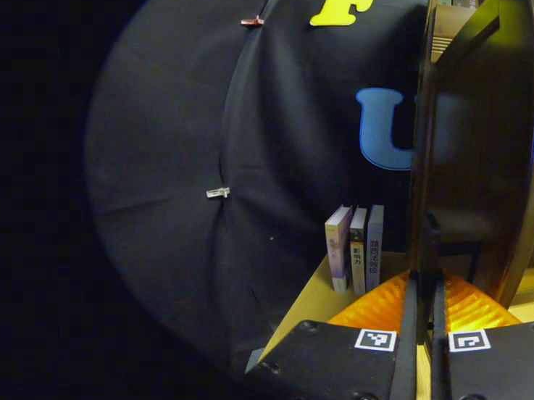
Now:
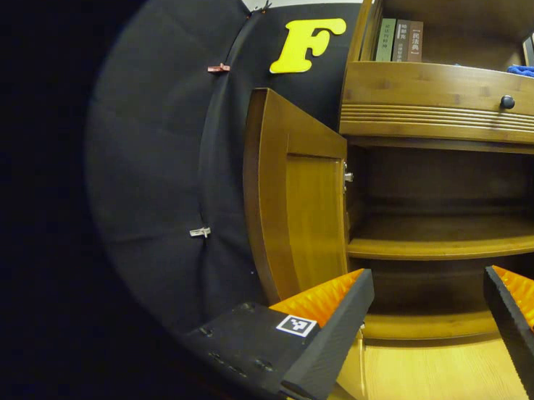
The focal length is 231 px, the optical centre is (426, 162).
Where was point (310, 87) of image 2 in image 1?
[354, 41]
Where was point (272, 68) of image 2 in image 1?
[313, 21]
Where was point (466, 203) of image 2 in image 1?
hidden
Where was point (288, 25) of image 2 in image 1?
out of view
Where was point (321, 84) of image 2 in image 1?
[365, 39]
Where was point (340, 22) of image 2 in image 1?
out of view
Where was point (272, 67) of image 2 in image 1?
[313, 20]
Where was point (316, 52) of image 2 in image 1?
[360, 8]
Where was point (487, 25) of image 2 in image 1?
out of view
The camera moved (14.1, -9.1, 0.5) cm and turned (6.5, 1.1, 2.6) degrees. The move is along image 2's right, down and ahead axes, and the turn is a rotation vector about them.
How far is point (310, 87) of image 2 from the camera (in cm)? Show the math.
Match in image 1: (354, 41)
Lens distortion: too large to triangulate
Estimated depth ≈ 75.9 cm
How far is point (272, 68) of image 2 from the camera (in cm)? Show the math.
Match in image 1: (313, 21)
Lens distortion: too large to triangulate
Estimated depth ≈ 71.5 cm
